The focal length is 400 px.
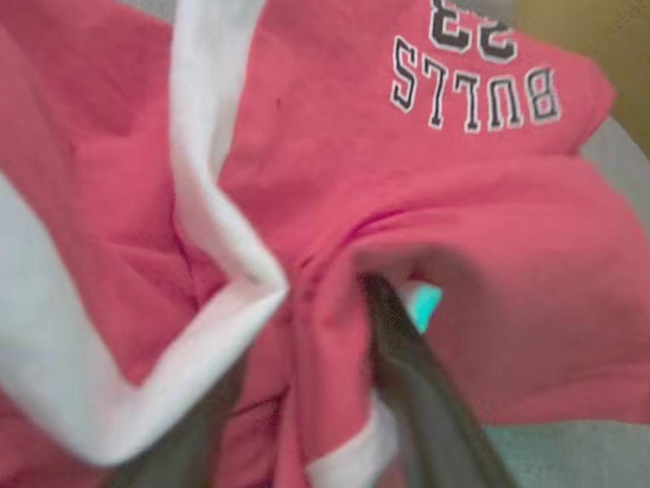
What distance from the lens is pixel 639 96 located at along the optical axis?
44.5cm

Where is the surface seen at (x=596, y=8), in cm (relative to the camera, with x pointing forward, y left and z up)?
(41.7, -27.9, 24.2)

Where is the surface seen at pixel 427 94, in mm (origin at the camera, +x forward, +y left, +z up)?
(149, -38, 55)

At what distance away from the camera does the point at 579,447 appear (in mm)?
145

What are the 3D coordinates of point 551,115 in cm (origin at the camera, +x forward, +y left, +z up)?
(15.2, -8.4, 4.8)

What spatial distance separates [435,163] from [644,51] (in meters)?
0.426

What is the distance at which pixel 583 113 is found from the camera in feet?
0.503

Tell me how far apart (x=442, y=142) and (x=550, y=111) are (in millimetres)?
46

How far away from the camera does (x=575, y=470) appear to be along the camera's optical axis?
13.9 cm

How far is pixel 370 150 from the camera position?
0.133 meters

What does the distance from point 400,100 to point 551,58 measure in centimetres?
6.9

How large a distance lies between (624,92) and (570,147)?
1.315 ft

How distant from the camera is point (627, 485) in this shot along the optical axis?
5.80 inches

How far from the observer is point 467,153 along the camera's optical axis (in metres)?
0.143

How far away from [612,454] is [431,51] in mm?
170

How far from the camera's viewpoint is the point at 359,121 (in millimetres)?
135

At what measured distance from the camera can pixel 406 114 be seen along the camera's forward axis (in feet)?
0.473
